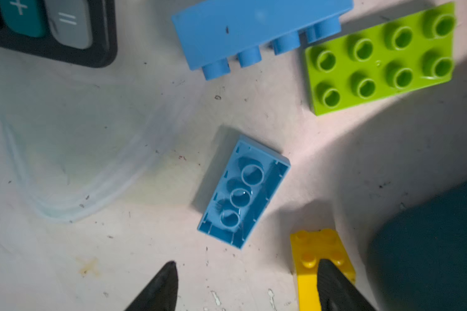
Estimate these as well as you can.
Q: Please indicate whether the yellow brick at (310, 252) is to the left or right of the robot's gripper in the image.
A: right
Q: Which should be considered farther from the gripper's fingertips, the black calculator at (36, 3) or the small blue brick at (243, 192)?
A: the black calculator
Q: Which direction in the image, down or up, should the small blue brick at (243, 192) be moved toward the yellow brick at (310, 252)?
A: down
